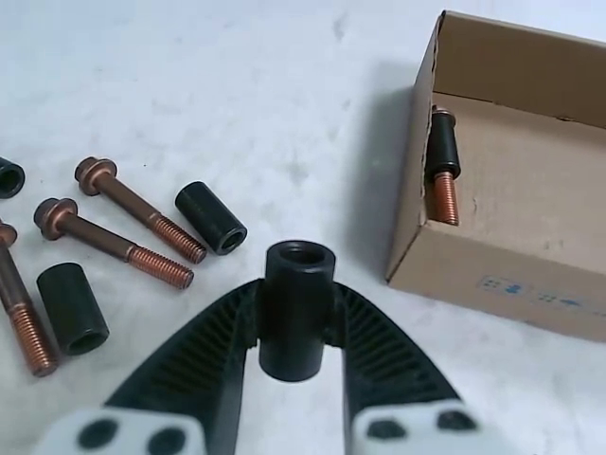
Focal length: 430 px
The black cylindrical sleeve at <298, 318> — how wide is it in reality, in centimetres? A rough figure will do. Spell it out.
two centimetres
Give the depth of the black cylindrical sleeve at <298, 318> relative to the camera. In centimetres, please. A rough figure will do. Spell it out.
twelve centimetres
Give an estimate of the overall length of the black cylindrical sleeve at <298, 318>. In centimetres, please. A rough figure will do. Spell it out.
four centimetres
